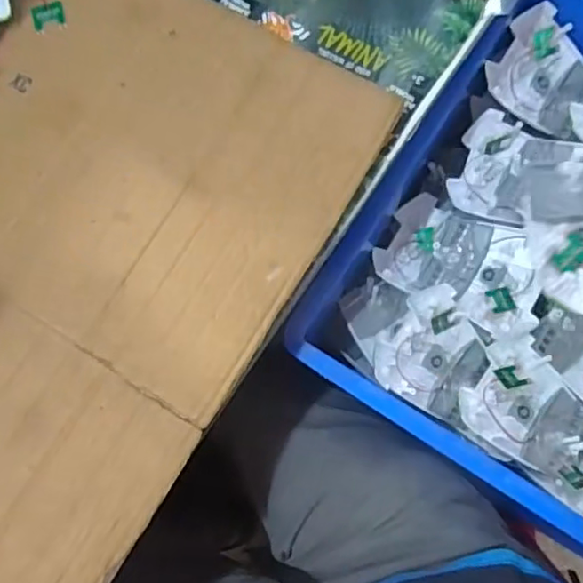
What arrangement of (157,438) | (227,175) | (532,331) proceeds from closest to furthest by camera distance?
(157,438), (227,175), (532,331)

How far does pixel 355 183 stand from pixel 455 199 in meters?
0.15

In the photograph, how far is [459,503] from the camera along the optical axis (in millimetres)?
486

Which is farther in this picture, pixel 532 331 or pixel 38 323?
pixel 532 331

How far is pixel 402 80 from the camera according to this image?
1.407ft

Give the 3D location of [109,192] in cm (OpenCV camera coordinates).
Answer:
(-12.9, -7.0, 43.0)

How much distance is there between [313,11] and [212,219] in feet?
0.59

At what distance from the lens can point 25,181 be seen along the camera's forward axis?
434mm

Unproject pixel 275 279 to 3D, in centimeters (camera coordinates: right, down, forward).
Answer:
(-1.1, -0.8, 40.3)

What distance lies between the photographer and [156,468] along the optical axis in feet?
1.25

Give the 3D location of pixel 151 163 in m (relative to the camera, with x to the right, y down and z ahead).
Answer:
(-0.100, -0.092, 0.432)

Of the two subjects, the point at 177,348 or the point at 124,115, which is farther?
the point at 124,115

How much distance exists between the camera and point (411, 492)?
48.5 cm

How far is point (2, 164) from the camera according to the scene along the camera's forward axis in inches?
17.22

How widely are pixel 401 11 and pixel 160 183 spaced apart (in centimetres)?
22.1

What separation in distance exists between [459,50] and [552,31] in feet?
0.51

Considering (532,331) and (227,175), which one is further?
(532,331)

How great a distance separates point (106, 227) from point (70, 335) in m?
0.08

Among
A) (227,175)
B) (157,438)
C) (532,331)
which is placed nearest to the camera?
(157,438)

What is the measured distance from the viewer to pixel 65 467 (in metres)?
0.39

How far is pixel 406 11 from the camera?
1.455ft

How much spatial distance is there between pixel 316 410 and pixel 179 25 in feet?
1.10

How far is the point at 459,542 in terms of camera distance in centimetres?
47.5
